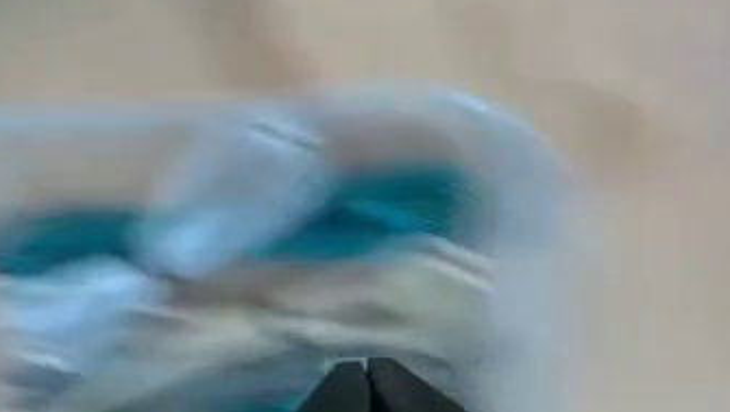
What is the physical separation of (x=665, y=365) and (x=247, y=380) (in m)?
0.140

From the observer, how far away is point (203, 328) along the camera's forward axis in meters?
0.242

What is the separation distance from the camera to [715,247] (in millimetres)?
227

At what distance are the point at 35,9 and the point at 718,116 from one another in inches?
8.45

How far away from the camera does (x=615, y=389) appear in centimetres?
23.8

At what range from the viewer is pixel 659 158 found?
0.223 m

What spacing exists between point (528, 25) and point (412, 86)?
0.123ft

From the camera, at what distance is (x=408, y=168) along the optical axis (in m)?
0.229

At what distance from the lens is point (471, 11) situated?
8.64 inches

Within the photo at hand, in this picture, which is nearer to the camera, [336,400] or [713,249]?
[336,400]

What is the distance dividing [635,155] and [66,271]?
190 mm

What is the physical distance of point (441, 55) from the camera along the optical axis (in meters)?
0.222

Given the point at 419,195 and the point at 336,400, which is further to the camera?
the point at 419,195

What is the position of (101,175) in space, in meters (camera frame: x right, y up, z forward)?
(-0.091, 0.011, 0.237)

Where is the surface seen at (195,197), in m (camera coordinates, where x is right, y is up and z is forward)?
(-0.057, 0.003, 0.232)

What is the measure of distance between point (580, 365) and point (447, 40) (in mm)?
114

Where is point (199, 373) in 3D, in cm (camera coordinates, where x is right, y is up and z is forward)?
(-6.0, -6.1, 24.6)

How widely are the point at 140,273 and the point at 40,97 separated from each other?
69 mm

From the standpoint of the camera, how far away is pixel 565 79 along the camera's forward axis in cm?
22.1

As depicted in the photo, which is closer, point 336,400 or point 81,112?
point 336,400

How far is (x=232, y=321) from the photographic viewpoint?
0.790 feet
